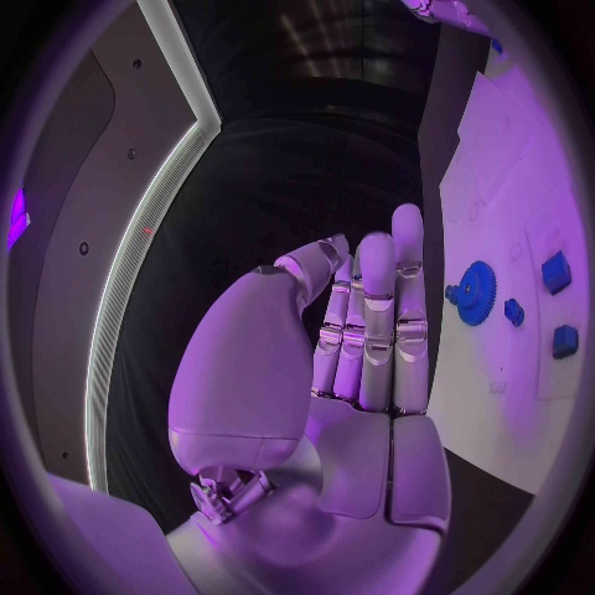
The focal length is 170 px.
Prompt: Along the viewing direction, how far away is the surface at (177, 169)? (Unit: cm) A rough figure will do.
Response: 94 centimeters

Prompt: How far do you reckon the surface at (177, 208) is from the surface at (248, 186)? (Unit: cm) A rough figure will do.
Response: 58 centimeters

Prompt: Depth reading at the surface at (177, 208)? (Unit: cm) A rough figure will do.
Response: 95 centimeters

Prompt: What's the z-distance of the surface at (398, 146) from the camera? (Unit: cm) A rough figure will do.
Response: 76 centimeters

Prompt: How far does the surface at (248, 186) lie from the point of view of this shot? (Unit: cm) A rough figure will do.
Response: 85 centimeters

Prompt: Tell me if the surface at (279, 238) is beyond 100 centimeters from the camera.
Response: no

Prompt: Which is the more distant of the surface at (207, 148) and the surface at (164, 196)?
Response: the surface at (207, 148)

